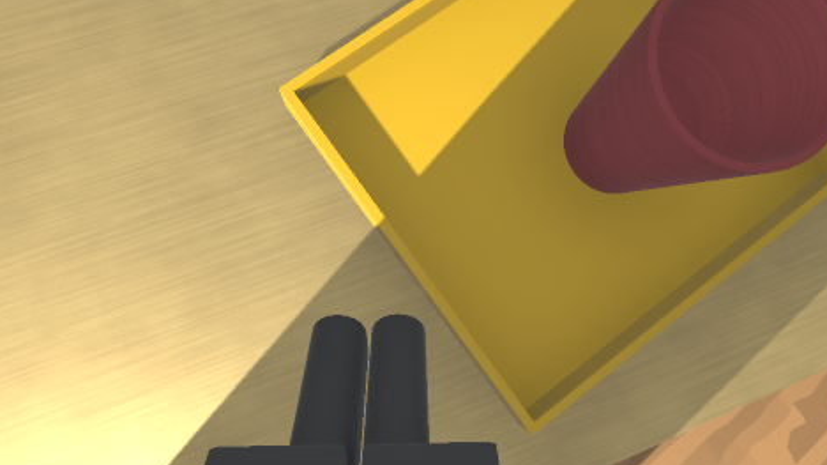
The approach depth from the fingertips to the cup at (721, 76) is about 0.122 meters.
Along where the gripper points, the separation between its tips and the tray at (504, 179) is 0.127 meters.
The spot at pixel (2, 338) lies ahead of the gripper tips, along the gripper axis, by 0.065 meters.
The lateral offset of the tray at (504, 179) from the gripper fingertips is 0.055 meters right.
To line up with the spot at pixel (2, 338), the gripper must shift left.
